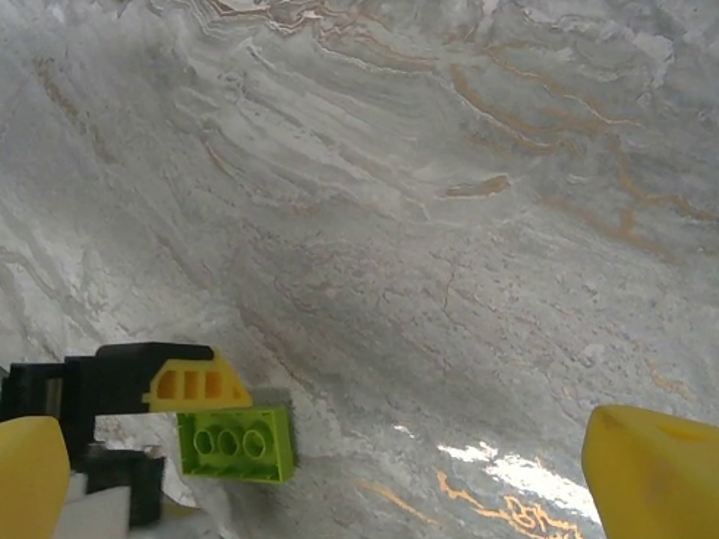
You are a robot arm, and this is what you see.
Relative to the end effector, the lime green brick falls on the left.
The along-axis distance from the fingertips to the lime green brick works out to 0.13 m.
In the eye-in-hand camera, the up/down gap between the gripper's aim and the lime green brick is 0.14 m down.
